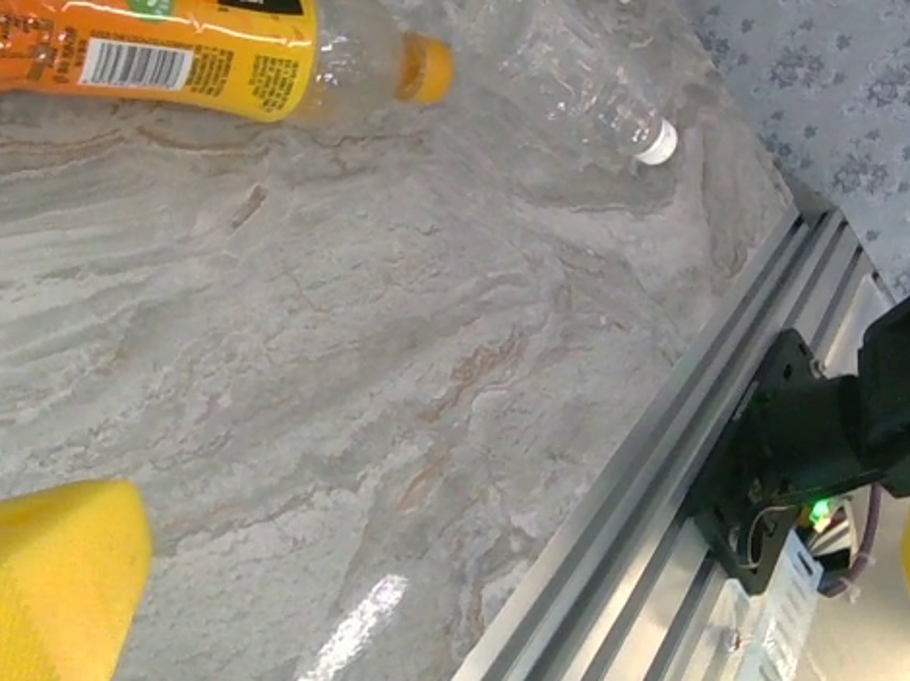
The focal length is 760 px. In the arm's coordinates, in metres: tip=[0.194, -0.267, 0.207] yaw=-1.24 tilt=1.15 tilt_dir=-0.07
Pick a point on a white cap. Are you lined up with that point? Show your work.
White cap: pixel (659, 144)
Where the gripper would land if it went straight down: (91, 624)
Offset right in the image ≈ 0.247 m
Offset up in the image ≈ 0.282 m
Image right, in the arm's axes = (cos(yaw), sin(yaw)) = (cos(-1.24), sin(-1.24)) = (0.325, -0.946)
Image up, in the arm's axes = (-sin(yaw), cos(yaw)) = (0.946, 0.325)
Move = offset right · image right + offset up · image up = 0.247 · (0.325, -0.946) + 0.282 · (0.946, 0.325) = (0.347, -0.142) m
Target = tip + move = (0.194, -0.267) + (0.347, -0.142) = (0.541, -0.409) m
Distance to move = √(0.347² + (-0.142)²) = 0.375 m
Lined up (within 0.02 m)? 0.375 ≥ 0.02, so no
